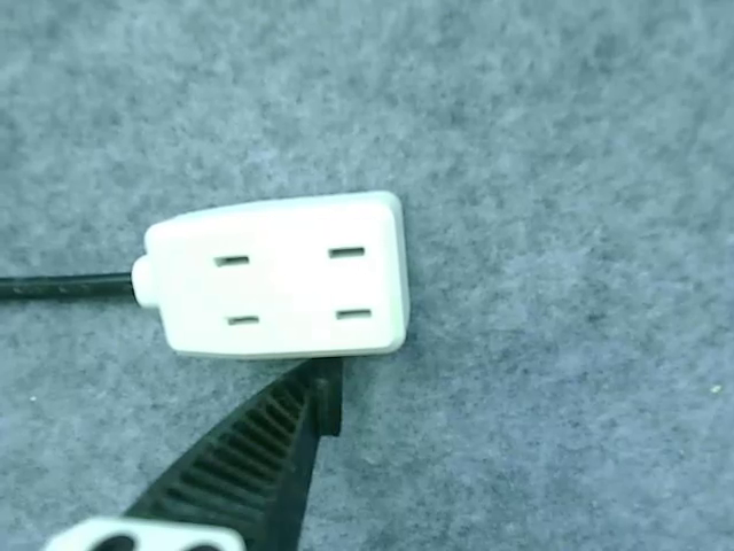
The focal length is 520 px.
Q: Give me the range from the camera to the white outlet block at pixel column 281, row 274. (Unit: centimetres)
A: Roughly 10 centimetres.
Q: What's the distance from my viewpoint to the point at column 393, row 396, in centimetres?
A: 12 centimetres from the camera.
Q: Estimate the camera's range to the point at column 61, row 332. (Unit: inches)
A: About 5 inches.
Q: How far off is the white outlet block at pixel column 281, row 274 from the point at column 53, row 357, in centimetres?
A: roughly 7 centimetres
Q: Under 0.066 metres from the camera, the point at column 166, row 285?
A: No.
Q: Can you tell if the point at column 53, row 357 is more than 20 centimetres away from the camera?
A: No.
